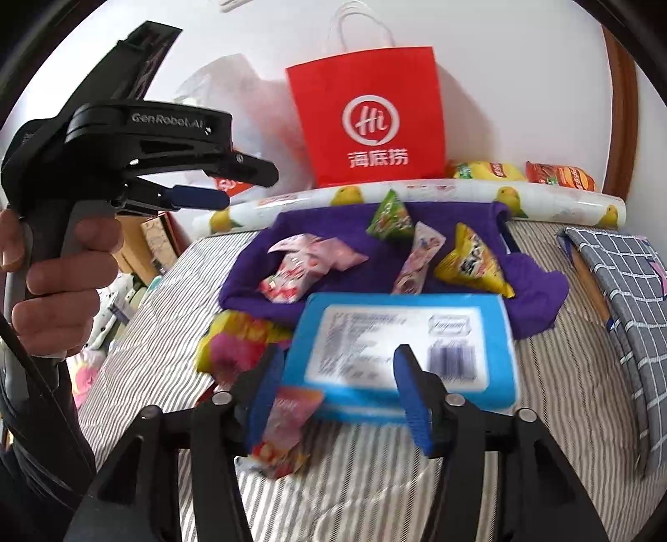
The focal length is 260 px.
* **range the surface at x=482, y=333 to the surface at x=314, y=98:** 38 cm.
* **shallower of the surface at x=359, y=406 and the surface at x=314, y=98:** The surface at x=359, y=406.
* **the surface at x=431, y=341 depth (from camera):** 16 cm.
